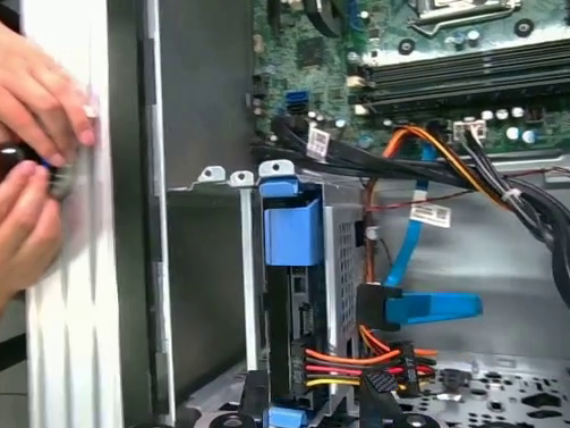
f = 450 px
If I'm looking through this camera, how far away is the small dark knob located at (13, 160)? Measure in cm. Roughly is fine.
43 centimeters

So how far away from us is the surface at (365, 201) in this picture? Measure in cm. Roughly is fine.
28 centimeters

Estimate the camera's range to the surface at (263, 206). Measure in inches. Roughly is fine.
8 inches

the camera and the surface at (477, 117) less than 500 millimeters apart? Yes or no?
yes

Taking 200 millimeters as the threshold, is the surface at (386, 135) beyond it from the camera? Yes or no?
yes

